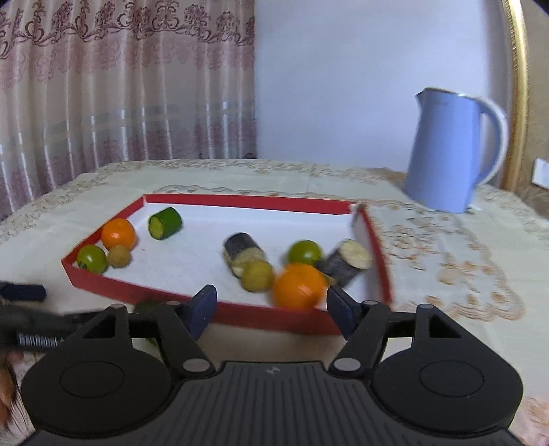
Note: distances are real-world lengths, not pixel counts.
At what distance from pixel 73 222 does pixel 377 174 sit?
0.656 meters

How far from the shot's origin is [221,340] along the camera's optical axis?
0.179 m

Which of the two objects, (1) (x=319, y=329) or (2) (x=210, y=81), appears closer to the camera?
(1) (x=319, y=329)

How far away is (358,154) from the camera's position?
1.073 m

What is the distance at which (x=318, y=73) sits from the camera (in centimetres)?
100.8

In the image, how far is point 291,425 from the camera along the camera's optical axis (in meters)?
0.038

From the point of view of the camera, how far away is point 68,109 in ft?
1.972

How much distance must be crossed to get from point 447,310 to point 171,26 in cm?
122.6

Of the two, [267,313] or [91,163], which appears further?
[91,163]

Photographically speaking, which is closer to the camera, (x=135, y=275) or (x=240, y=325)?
(x=240, y=325)

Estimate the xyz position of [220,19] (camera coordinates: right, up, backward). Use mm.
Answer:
(-257, 1039, -946)

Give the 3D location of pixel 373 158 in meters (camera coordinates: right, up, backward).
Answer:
(0.443, 0.307, -1.039)

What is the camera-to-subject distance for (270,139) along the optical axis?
4.301ft

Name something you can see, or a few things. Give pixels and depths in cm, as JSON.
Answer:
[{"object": "red tray", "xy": [260, 314], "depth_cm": 17.2}]

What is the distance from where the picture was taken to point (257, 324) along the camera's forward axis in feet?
0.595

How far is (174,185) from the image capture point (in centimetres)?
49.7

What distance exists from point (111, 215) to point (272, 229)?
27.8 centimetres

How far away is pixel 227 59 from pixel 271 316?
129.8cm
